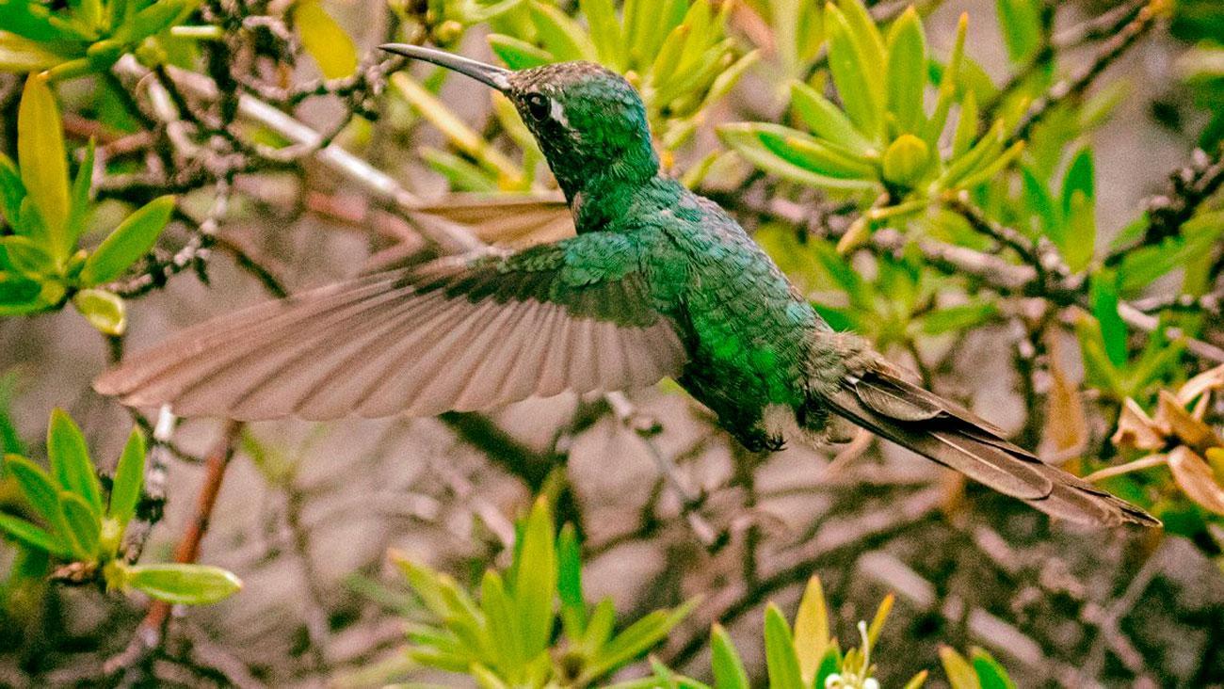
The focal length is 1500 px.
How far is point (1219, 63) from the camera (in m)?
0.186
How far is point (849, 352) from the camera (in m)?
0.146
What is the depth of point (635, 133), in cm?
14.5
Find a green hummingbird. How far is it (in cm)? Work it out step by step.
Location: (587, 323)
Endpoints: (103, 375), (1153, 521)
Apparent size = √((1153 - 103)² + (521 - 375)²) = 1060 px
Actual size ≈ 9.8 cm
Distance from the camera = focal length · actual size / apparent size = 1500 · 9.8 / 1060 = 13.9 cm
